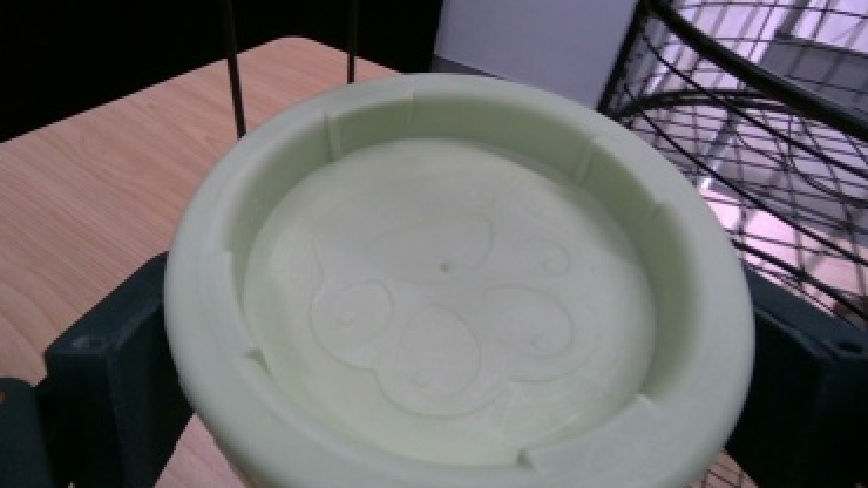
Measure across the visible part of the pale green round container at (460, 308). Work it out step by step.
Real size ≈ 7.3 cm
Opposite edges: (167, 296), (747, 296)
Size in pixels = 747 − 167 = 580 px
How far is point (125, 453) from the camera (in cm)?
6.2
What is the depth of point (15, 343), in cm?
25.0
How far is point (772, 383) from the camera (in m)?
0.065
